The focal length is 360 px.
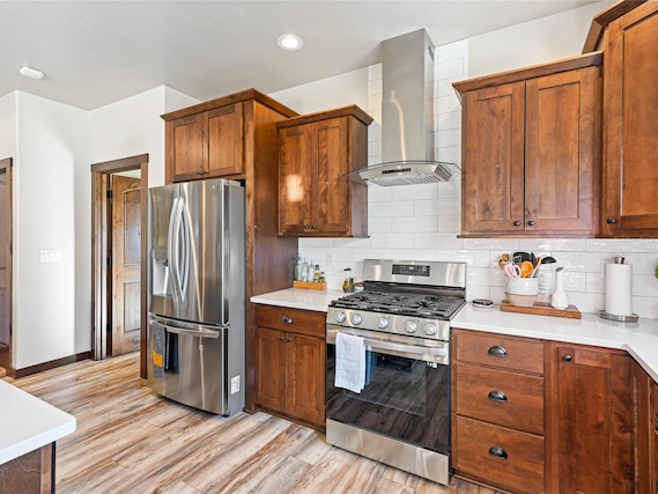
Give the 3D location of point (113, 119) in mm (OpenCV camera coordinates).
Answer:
(-2238, -1324, 3704)

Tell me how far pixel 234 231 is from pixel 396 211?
125 cm

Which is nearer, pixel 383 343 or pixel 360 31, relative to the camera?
pixel 383 343

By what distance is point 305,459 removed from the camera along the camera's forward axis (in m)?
2.19

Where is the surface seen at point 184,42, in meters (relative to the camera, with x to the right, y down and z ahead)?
(-1.05, -1.49, 2.60)

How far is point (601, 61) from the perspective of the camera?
1.87 meters

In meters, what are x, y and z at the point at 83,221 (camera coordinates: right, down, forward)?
(-2.65, -0.28, 3.85)

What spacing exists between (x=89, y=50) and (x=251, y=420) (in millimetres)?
3031

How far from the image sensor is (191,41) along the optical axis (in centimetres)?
258

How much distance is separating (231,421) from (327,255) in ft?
4.89

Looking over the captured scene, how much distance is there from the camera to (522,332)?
1.78 metres

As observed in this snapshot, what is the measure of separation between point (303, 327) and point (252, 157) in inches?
52.5

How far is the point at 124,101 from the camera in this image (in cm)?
361

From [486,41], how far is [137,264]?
13.4ft

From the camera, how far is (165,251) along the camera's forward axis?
2.84 metres

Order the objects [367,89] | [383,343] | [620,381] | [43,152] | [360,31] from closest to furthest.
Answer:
[620,381], [383,343], [360,31], [367,89], [43,152]

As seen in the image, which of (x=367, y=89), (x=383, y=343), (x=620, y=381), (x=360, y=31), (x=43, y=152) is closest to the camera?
(x=620, y=381)

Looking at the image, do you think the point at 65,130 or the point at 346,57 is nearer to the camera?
the point at 346,57

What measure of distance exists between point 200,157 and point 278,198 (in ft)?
2.41

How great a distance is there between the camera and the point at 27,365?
11.3ft

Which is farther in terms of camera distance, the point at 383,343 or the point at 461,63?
the point at 461,63

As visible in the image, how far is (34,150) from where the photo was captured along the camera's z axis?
350 centimetres

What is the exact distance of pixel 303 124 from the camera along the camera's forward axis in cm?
285
